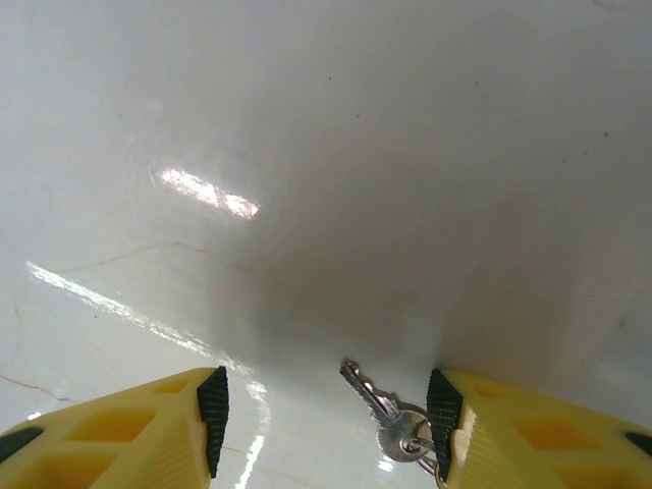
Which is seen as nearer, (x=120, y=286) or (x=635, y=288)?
(x=635, y=288)

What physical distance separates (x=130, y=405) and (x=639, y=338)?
97mm

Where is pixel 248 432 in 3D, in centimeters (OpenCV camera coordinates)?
(-2.2, 5.4, 11.5)

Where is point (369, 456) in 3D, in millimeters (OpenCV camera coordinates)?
(12, 57, 107)

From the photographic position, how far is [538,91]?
0.065m

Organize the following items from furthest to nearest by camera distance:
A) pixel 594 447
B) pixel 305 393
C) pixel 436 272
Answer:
pixel 305 393 > pixel 436 272 > pixel 594 447

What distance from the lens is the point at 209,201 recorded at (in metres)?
0.088

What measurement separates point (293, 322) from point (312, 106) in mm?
49

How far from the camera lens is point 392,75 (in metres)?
0.069

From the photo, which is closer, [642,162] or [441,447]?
[642,162]

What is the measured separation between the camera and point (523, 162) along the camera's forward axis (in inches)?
2.75

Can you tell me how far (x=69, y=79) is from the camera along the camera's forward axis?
8.4 centimetres

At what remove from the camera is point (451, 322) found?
0.281 ft

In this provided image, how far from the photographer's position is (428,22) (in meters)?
0.065

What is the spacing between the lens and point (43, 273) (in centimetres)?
10.9

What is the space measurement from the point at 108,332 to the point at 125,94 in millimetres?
66

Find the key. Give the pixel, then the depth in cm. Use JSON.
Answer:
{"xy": [393, 419], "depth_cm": 10.0}
